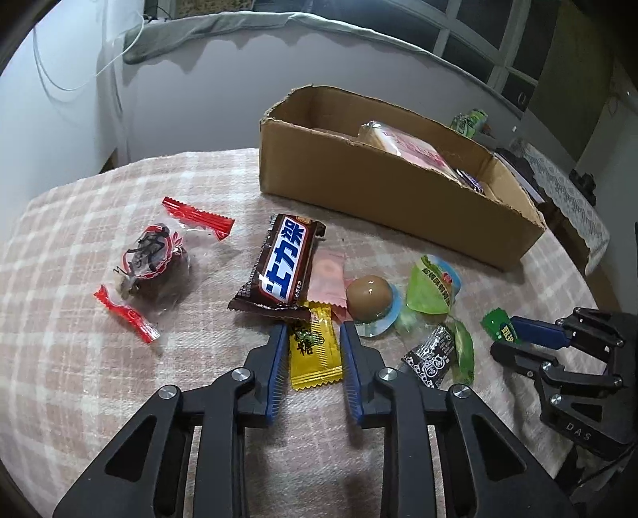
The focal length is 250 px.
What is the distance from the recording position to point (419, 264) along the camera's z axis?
15.0 centimetres

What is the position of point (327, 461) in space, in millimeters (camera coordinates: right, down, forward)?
(6, 92, 88)

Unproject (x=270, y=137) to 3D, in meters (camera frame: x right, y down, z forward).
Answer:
(-0.029, -0.086, 0.149)

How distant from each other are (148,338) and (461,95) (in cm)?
103.2

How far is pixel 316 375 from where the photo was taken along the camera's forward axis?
0.369 ft

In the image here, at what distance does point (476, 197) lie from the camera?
0.460 ft

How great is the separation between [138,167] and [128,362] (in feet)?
0.65

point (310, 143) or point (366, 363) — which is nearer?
point (366, 363)

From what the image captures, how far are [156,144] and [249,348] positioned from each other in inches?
26.37

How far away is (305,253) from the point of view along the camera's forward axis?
14.0 cm

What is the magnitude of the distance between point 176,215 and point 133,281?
53 millimetres

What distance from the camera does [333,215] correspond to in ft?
0.63

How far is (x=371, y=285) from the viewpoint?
13.7 centimetres

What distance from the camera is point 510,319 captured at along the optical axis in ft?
0.47

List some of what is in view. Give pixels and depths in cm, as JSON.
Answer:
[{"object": "chocolate bar", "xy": [281, 265], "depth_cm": 13.0}, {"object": "yellow candy", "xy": [315, 351], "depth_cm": 11.8}]

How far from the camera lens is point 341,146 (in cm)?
14.2

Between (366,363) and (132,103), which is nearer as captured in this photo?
(366,363)

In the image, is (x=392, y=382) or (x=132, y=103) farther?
(x=132, y=103)
